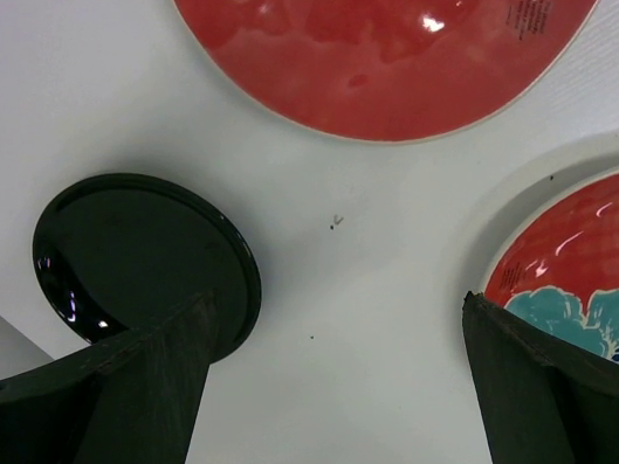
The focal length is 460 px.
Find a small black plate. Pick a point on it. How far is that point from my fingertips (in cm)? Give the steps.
Where the fingertips would meet: at (338, 304), depth ≈ 14.9 cm
Small black plate: at (126, 246), depth ≈ 29.5 cm
Forward = object depth - fingertip depth = 29.5 - 14.9 = 14.6 cm
Right of the fingertips ≈ -14.3 cm
Down from the fingertips ≈ -1.9 cm
Distance = sqrt(forward^2 + right^2 + down^2) = sqrt(14.6^2 + (-14.3)^2 + (-1.9)^2) = 20.5 cm
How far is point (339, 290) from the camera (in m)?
0.318
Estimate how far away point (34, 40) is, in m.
0.249
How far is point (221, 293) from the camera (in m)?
0.306
